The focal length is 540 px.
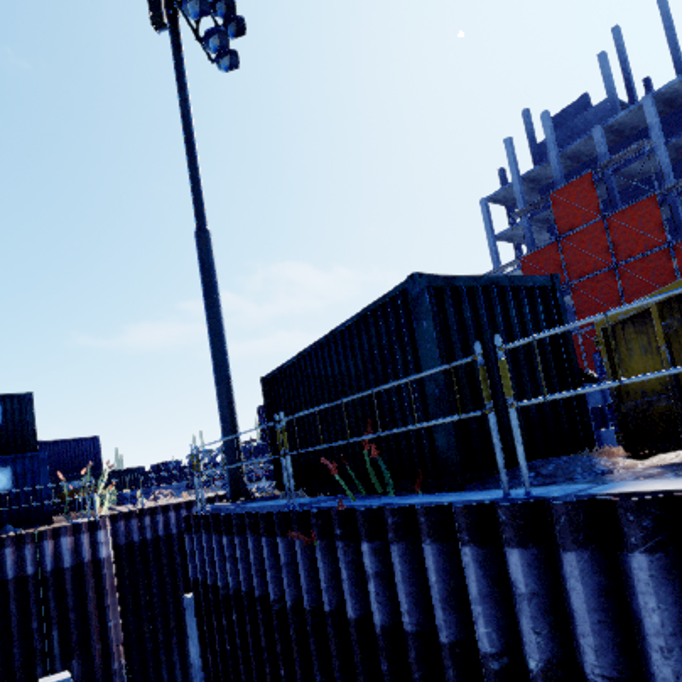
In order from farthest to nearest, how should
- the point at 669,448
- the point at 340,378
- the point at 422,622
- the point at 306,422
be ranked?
the point at 306,422 > the point at 340,378 > the point at 669,448 > the point at 422,622

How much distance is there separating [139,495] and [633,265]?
39358 millimetres

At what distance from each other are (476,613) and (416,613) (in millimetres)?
891

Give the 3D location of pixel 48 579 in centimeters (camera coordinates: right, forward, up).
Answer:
(-880, 1555, -721)

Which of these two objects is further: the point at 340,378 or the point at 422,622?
the point at 340,378

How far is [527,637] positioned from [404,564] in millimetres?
1476

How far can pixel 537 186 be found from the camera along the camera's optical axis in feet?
177

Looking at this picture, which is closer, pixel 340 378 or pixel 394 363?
pixel 394 363

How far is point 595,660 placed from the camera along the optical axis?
3.58 m

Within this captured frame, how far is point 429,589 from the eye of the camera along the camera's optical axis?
510 cm

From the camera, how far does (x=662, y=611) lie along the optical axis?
10.7 feet

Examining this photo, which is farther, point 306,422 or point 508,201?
point 508,201

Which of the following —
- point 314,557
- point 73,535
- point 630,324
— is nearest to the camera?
point 630,324

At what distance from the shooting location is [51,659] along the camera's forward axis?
1506 centimetres

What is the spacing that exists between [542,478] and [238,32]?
13.1 meters

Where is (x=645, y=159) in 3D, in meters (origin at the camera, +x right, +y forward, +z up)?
(22.79, 42.03, 13.30)

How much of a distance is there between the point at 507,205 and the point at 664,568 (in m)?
57.7

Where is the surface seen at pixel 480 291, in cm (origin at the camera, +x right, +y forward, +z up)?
(179, 704, 60)

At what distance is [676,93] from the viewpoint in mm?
42641

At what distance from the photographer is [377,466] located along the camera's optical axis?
24.6 ft

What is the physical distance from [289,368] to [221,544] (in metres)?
3.41

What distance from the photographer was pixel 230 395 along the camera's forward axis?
1075 cm

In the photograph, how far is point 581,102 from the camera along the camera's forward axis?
182 feet
